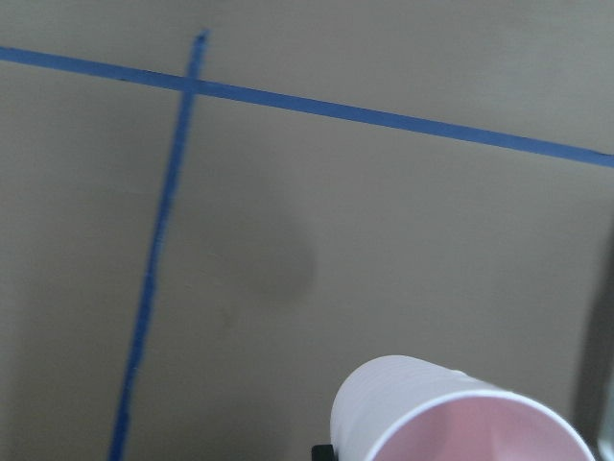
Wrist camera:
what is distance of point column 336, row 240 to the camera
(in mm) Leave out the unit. 315
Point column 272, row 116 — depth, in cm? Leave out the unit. 31.5
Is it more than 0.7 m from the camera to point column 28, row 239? nope
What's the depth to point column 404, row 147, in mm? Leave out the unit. 317
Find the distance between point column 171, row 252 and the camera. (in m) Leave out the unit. 0.311
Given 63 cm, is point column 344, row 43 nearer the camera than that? yep
